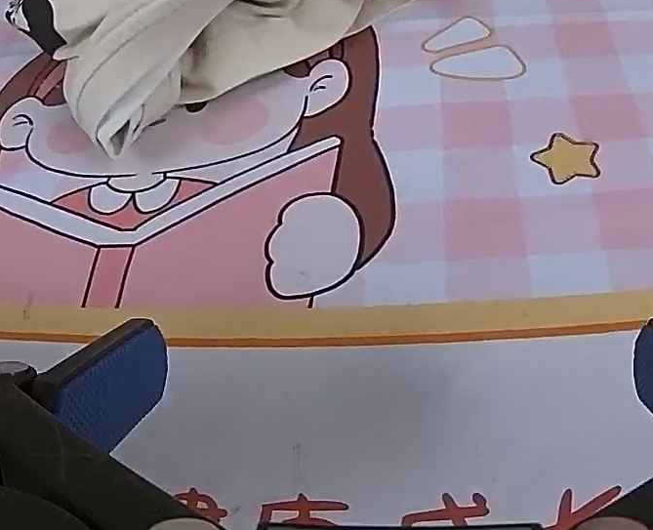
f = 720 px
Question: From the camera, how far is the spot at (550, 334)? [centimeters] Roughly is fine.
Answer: About 21 centimeters.

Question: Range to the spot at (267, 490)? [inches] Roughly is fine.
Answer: About 8 inches.

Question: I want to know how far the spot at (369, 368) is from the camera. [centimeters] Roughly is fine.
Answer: About 21 centimeters.

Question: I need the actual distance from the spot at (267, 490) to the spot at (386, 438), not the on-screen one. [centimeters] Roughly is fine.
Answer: About 4 centimeters.

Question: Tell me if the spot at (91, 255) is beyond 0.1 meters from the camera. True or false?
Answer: True.

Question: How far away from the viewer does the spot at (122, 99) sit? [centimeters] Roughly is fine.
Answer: About 27 centimeters.

